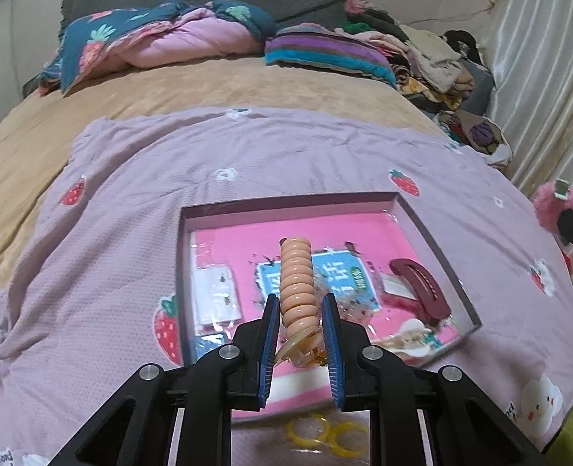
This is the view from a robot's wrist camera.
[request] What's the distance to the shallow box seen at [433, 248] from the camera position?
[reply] 0.308 m or so.
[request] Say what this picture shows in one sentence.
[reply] A black gripper holds a ridged brown object over a shallow, pink-lined box of small items on a strawberry-patterned cloth.
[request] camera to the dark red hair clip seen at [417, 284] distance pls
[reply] 0.264 m.
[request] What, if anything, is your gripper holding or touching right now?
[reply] A light brown, ridged wooden-looking object
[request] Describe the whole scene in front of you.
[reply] A shallow grey box with a pink inside sits on a pale lavender cloth with strawberry prints, holding several small items such as a blue packet and a dark red object. Your black gripper reaches in from the bottom of the view with a ridged, light brown object between its fingers. Behind the cloth are a tan sheet, some colourful folded fabric and a pile of clothes.
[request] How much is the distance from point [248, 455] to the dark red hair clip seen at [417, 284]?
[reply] Estimated: 0.245 m.
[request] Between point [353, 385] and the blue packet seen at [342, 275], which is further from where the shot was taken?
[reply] The more distant is the blue packet seen at [342, 275].
